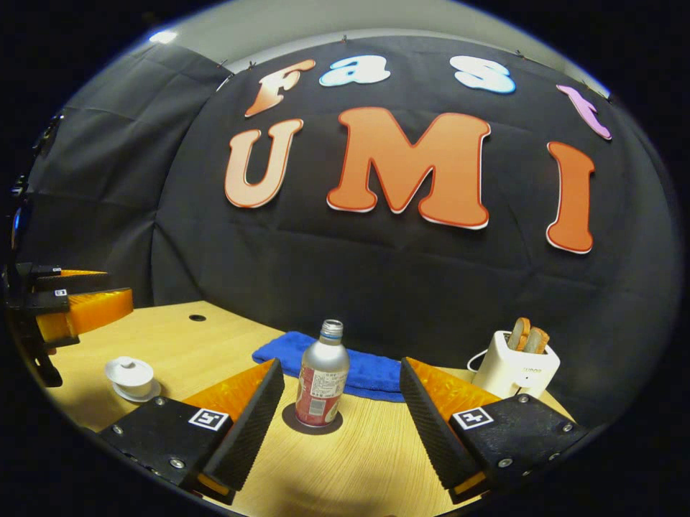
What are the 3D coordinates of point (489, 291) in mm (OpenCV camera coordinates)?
(270, 69, 367)

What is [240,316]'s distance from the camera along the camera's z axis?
1.939ft

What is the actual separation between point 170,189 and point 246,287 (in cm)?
56.8

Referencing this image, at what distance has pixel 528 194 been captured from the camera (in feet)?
1.037

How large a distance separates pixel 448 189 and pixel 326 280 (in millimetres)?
320

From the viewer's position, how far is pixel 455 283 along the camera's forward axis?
1.291 feet

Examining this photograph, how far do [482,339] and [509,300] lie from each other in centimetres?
10.6

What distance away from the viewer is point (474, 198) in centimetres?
35.9

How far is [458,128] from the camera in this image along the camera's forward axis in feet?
1.160

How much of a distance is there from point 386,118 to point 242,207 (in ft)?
1.413

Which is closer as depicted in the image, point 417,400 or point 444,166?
point 417,400

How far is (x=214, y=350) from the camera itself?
1.217 feet

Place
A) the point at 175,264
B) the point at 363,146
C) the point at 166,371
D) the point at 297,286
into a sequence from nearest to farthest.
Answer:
the point at 166,371 → the point at 363,146 → the point at 297,286 → the point at 175,264

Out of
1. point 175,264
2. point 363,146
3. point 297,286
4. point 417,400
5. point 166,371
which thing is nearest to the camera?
point 417,400

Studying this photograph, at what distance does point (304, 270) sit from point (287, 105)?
0.536m

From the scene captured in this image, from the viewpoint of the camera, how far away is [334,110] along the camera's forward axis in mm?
454

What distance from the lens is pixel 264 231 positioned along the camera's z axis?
53.6 cm

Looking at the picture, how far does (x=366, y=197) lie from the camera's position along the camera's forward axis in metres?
0.431

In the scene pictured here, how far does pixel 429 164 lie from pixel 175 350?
63.3cm

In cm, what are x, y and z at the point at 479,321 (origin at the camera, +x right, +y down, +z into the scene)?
(26.5, 13.7, 38.1)

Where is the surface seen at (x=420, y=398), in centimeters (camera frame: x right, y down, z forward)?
(3.8, 7.8, 9.0)

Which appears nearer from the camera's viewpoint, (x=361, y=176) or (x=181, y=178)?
(x=361, y=176)
